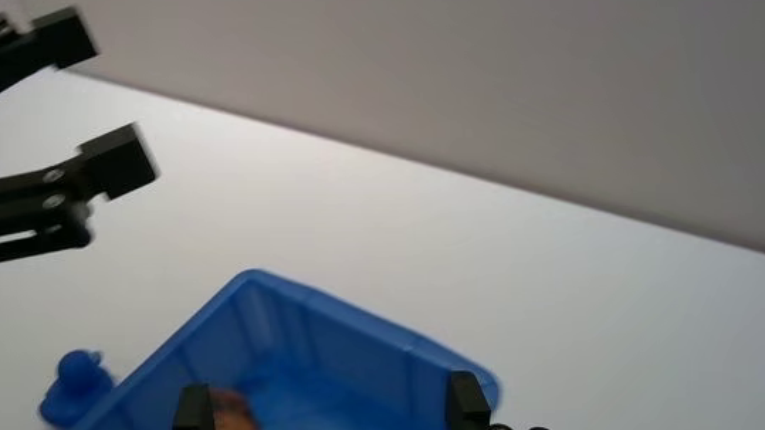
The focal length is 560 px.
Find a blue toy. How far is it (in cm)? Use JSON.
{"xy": [83, 382], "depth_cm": 37.3}
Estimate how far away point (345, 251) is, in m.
0.477
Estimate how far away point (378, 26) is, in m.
0.503
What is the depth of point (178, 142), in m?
0.653
